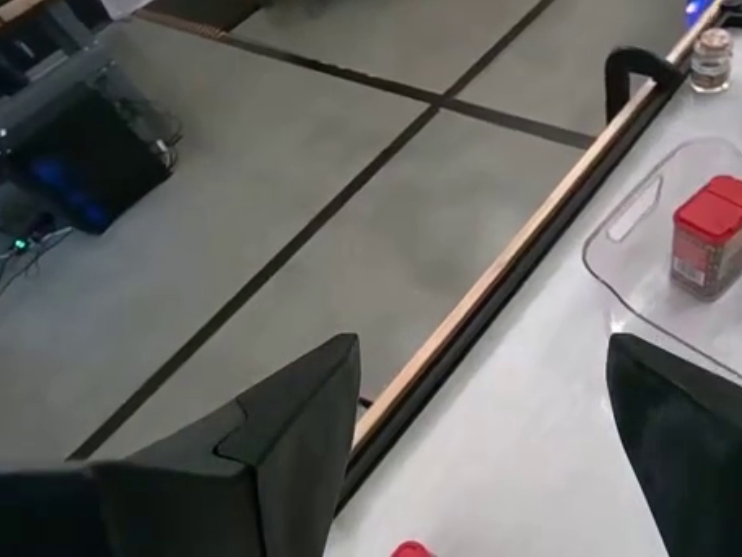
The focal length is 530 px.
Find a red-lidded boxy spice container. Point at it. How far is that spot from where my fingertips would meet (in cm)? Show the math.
Where the fingertips would meet: at (490, 360), depth ≈ 11.0 cm
Red-lidded boxy spice container: at (718, 220), depth ≈ 41.0 cm
Ahead = object depth - fingertip depth = 41.0 - 11.0 = 30.0 cm
Right of the fingertips ≈ 20.7 cm
Down from the fingertips ≈ -5.6 cm
Straight-line distance = sqrt(ahead^2 + right^2 + down^2) = sqrt(30.0^2 + 20.7^2 + (-5.6)^2) = 36.9 cm
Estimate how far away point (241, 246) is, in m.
2.152
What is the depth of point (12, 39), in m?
2.343
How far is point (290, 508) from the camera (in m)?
0.068
